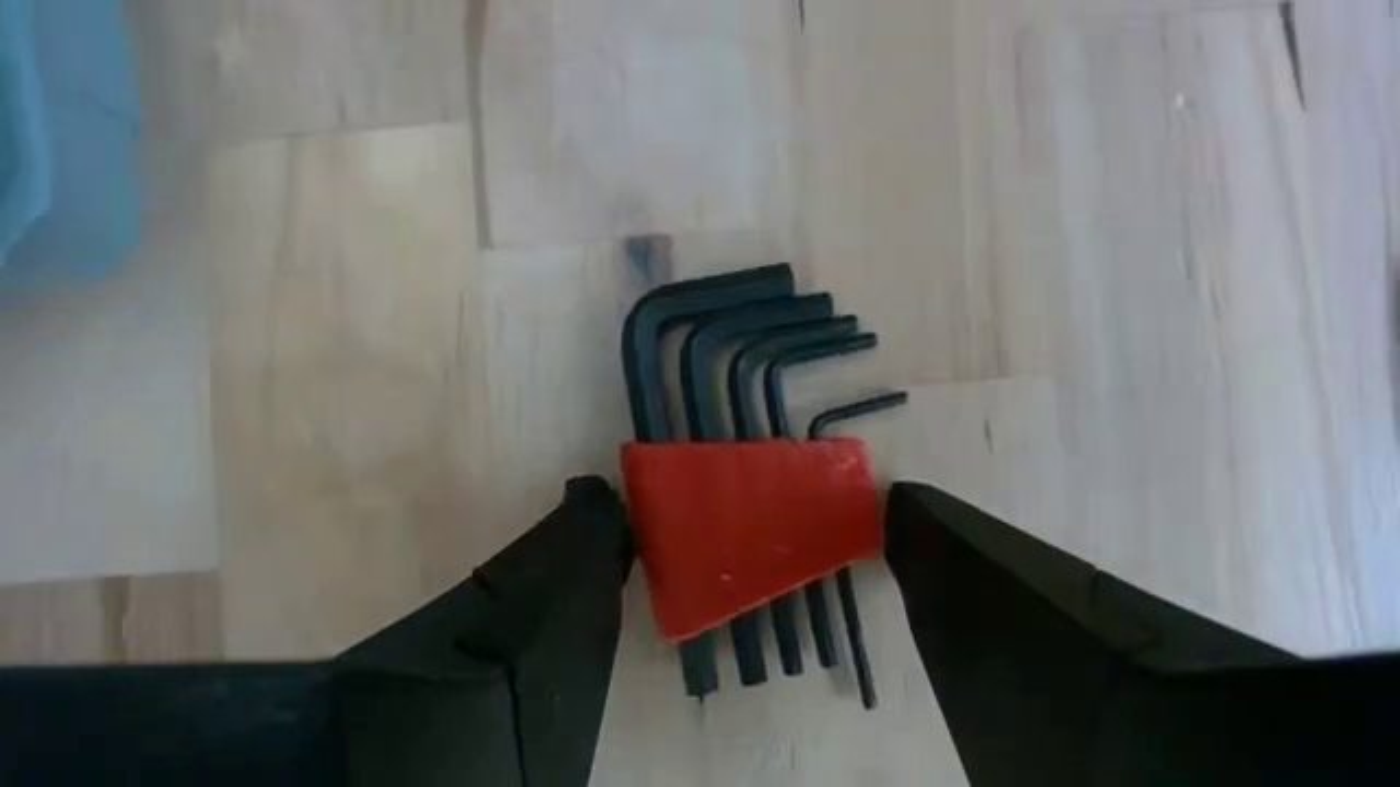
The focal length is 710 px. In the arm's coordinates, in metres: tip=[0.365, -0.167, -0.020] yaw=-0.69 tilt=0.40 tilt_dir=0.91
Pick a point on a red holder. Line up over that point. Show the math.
Red holder: at (753, 536)
Going straight down, the gripper lands at: (768, 516)
Offset right in the picture ≈ -0.004 m
Offset up in the picture ≈ -0.001 m
Picture right, in the arm's axes = (cos(yaw), sin(yaw)) = (cos(-0.69), sin(-0.69)) = (0.771, -0.637)
Picture up, in the arm's axes = (-sin(yaw), cos(yaw)) = (0.637, 0.771)
Move = offset right × picture right + offset up × picture up = -0.004 × (0.771, -0.637) + (-0.001) × (0.637, 0.771) = (-0.004, 0.002) m
New position = tip + move = (0.365, -0.167) + (-0.004, 0.002) = (0.361, -0.165) m
Length of the move = √((-0.004)² + 0.002²) = 0.004 m
Lined up to begin with (within 0.02 m)? 0.004 < 0.02, so yes
